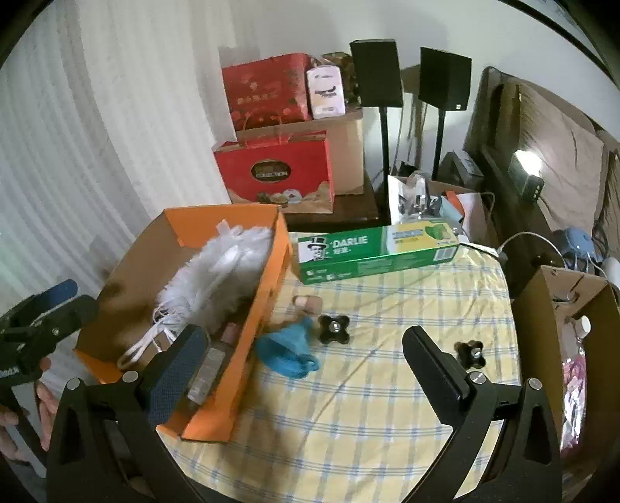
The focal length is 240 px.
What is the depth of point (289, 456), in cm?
18.4
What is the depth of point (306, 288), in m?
0.331
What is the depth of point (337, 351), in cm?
26.4
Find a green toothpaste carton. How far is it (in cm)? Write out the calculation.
Pixel: (364, 252)
Edge pixels: (374, 227), (381, 273)
Apparent size = √((381 − 374)² + (273 − 227)²) = 47 px
Physical size ≈ 6.4 cm
Distance = focal length × physical size ÷ apparent size = 240 × 6.4 ÷ 47 = 32.7 cm
